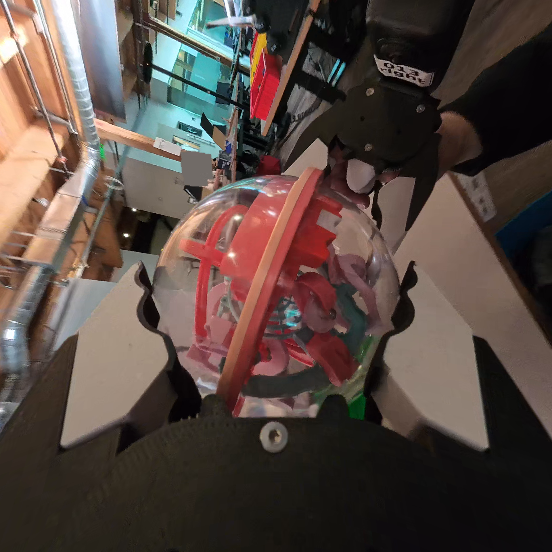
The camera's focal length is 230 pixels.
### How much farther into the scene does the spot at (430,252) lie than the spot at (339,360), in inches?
Something like 14.1 inches.

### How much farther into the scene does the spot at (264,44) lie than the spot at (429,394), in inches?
Something like 59.6 inches.

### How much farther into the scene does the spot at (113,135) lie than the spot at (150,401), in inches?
Something like 150.8 inches.

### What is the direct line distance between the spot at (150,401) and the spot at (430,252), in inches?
It comes to 21.1 inches.

